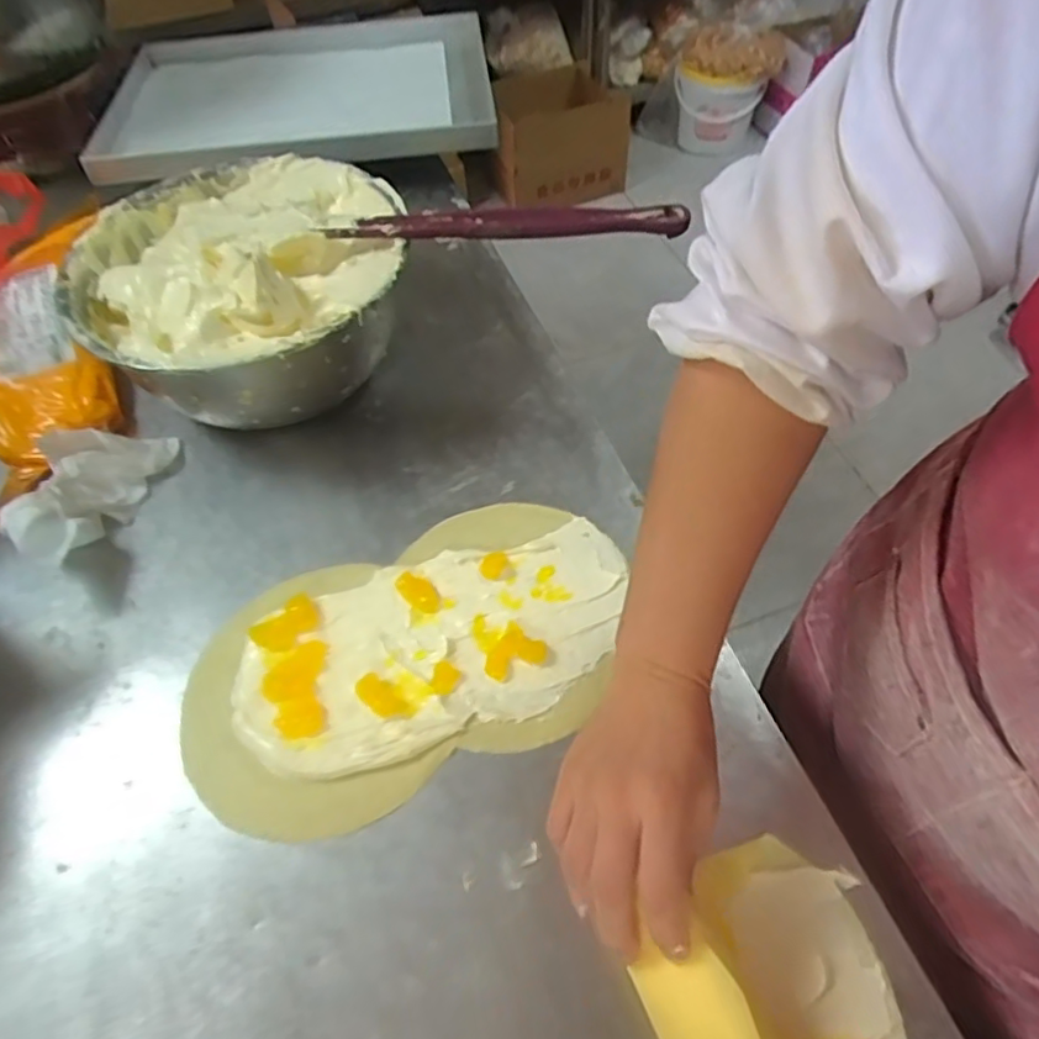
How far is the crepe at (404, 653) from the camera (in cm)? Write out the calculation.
Endpoints: (182, 763), (627, 565)
True size ≈ 31.8 cm
Size in the image = sqrt((627 - 182)^2 + (763 - 565)^2) = 487 px
Focal length ≈ 720 px
Depth = focal length * true size / size in the image = 720 * 31.8 / 487 = 47.0 cm
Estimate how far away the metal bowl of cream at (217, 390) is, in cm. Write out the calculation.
Endpoints: (121, 201), (366, 382)
True size ≈ 25.3 cm
Size in the image = sqrt((366 - 121)^2 + (382 - 201)^2) = 305 px
Depth = focal length * true size / size in the image = 720 * 25.3 / 305 = 59.7 cm
